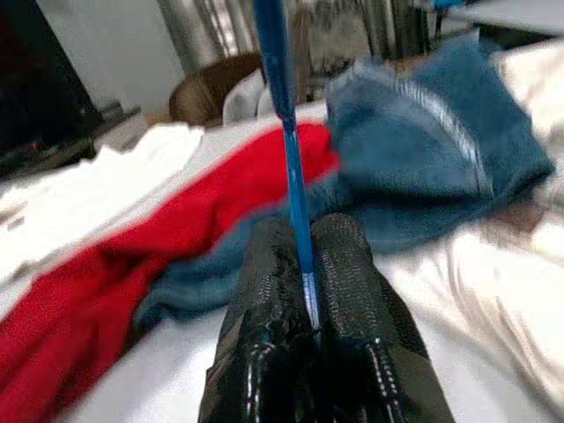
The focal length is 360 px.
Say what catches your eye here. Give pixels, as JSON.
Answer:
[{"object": "hanger", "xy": [291, 175]}]

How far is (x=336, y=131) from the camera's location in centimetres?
37.0

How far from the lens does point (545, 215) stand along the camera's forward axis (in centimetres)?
22.3

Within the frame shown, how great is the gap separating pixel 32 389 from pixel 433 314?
240 millimetres

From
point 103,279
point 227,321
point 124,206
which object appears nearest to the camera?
point 227,321

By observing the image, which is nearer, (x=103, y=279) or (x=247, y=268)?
(x=247, y=268)

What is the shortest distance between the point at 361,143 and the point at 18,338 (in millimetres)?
299

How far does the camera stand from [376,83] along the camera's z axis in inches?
14.09

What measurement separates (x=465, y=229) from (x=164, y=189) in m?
0.45

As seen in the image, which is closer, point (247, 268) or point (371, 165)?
point (247, 268)

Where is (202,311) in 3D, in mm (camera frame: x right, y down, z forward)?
(-63, 82, 277)

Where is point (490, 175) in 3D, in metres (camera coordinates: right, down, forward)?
(0.136, -0.020, 0.233)

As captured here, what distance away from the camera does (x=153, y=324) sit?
28.8cm

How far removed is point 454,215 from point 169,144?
600mm

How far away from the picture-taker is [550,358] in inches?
6.24

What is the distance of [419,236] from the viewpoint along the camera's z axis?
9.63 inches

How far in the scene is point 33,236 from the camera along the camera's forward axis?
54.2 cm

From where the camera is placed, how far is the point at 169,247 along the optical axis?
27.7cm
